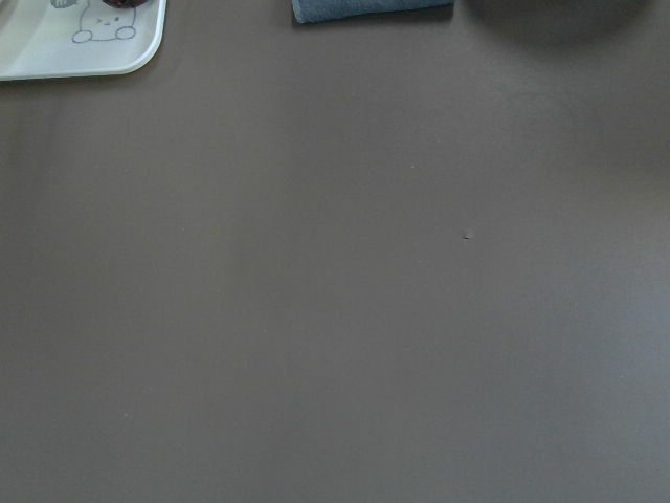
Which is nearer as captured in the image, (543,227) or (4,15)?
(543,227)

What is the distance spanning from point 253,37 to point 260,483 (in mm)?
329

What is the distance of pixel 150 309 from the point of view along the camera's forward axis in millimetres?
357

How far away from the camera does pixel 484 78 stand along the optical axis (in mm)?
344

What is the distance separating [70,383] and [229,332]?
0.128 m

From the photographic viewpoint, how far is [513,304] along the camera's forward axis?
314 mm

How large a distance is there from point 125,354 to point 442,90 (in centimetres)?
30.0

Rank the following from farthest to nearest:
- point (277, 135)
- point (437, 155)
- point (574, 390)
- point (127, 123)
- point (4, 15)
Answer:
point (4, 15) → point (127, 123) → point (277, 135) → point (437, 155) → point (574, 390)

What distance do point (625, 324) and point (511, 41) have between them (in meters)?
0.207

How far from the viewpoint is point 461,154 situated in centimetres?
33.7

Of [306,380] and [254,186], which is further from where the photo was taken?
[254,186]

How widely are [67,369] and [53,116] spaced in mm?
207

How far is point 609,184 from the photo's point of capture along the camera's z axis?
316mm

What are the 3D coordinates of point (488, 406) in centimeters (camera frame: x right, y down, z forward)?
(9.6, 9.9, 30.6)

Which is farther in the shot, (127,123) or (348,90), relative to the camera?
(127,123)

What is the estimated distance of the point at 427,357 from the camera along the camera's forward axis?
318mm

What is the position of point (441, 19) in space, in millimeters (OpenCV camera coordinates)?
(77, -170, 357)

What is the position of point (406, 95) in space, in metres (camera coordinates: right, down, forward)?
(0.051, -0.112, 0.351)

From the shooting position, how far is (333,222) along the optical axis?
0.345m

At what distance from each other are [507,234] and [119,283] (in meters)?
0.283

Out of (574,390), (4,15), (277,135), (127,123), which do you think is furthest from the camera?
(4,15)

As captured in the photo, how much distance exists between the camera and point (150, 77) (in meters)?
0.392

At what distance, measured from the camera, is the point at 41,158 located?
1.300 feet
